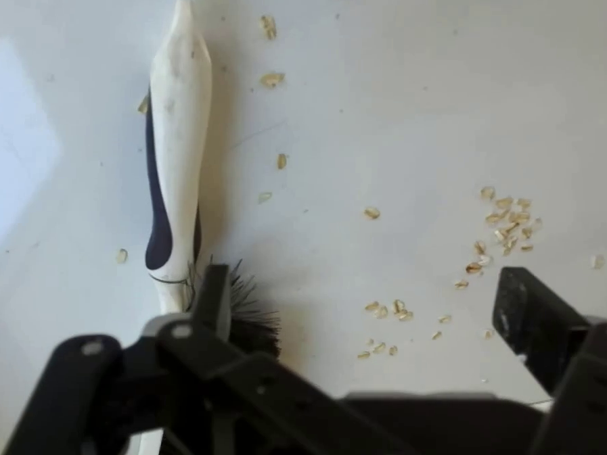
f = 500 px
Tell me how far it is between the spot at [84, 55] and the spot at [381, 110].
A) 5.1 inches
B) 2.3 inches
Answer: A
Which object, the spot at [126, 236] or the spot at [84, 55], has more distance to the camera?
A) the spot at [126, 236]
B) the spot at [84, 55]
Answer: A
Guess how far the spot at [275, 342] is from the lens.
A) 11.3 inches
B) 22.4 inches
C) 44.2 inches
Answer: A
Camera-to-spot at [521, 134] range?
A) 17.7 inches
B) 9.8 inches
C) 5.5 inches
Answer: B
